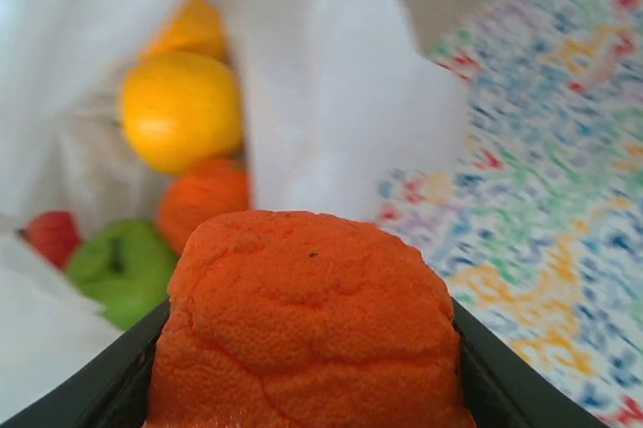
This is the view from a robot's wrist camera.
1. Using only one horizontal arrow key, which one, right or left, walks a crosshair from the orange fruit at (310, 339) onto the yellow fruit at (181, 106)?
left
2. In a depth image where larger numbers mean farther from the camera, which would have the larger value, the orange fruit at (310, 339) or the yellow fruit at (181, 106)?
the yellow fruit
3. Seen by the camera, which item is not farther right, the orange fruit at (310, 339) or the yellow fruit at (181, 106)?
the yellow fruit
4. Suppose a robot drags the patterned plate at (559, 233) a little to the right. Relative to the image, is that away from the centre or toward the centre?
away from the centre
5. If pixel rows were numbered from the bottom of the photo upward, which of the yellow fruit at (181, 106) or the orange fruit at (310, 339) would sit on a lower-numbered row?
the orange fruit
